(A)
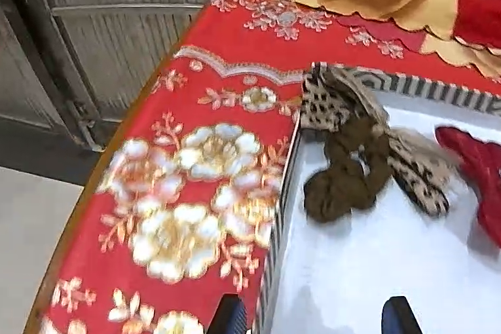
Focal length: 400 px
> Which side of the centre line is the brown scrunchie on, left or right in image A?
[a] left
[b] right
b
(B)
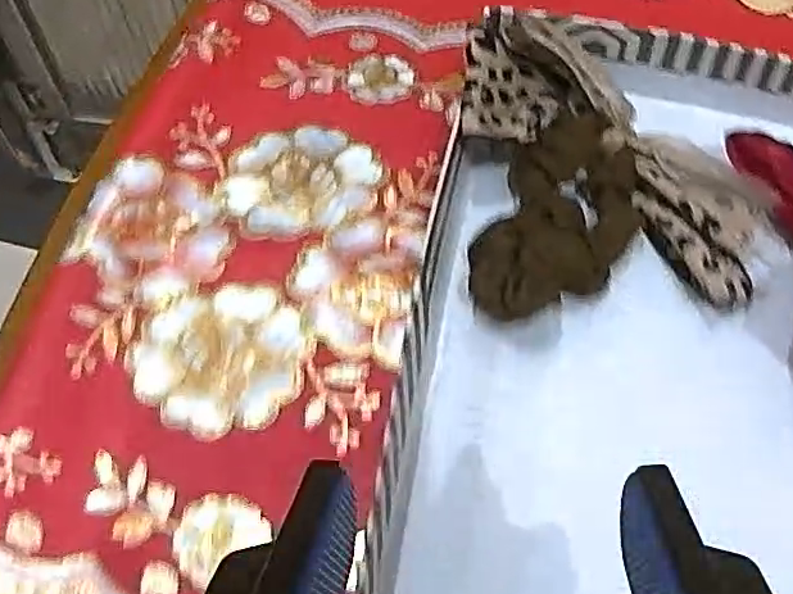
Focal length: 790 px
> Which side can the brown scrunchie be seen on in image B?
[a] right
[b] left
a
